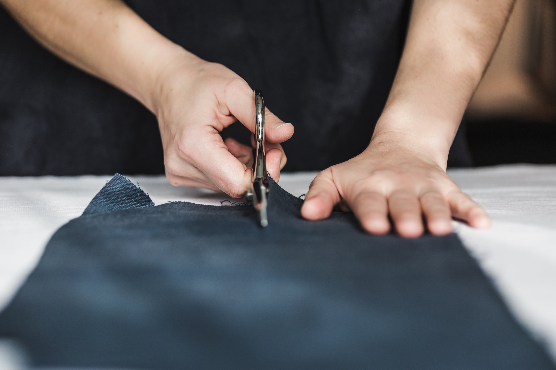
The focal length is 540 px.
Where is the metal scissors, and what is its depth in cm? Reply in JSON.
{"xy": [259, 163], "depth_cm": 42.0}
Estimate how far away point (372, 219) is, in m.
0.354
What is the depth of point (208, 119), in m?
0.469
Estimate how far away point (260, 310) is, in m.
0.274
